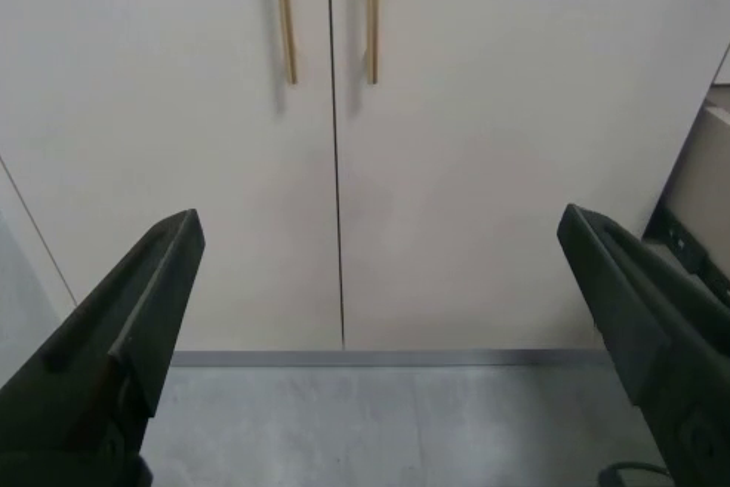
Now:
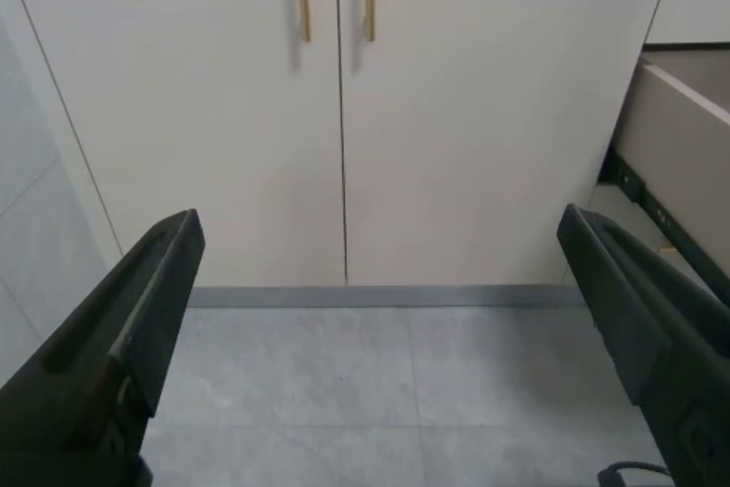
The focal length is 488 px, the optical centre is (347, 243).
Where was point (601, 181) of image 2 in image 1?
[649, 237]
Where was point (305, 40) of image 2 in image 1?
[291, 82]
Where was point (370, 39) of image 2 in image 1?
[373, 81]
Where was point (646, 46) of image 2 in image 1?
[714, 85]
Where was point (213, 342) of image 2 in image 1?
[191, 411]
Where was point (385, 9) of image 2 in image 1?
[391, 43]
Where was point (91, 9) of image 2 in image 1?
[19, 43]
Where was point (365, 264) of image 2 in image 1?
[364, 328]
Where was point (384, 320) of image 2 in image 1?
[386, 383]
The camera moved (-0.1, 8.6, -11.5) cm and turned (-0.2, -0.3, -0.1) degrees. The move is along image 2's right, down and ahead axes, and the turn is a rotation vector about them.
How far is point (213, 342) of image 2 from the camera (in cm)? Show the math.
Match in image 1: (191, 411)
Lens distortion: small
Corrected for the turn = (191, 411) rotated by (0.2, 0.3, 0.1) degrees = (194, 409)
Parallax in y = 409 - 342 = 67 px
Pixels from centre = 409 - 243 = 166 px
Depth = (focal length * move down - pixels from centre * move ahead) / parallax = (488 * 8.6 - 166 * (-11.5)) / 67 = (4196.8 - (-1909)) / 67 = 6105.8 / 67 = 91.1 cm
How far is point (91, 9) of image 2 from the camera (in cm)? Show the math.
Match in image 1: (19, 43)
Lens distortion: small
Corrected for the turn = (19, 43) rotated by (0.2, 0.3, 0.1) degrees = (23, 41)
Parallax in x = 23 - 91 = -68 px
Pixels from centre = 23 - 347 = -324 px
Depth = (focal length * move right - pixels from centre * move ahead) / parallax = (488 * (-0.1) - (-324) * (-11.5)) / (-68) = (-48.8 - 3726) / (-68) = -3774.8 / (-68) = 55.5 cm
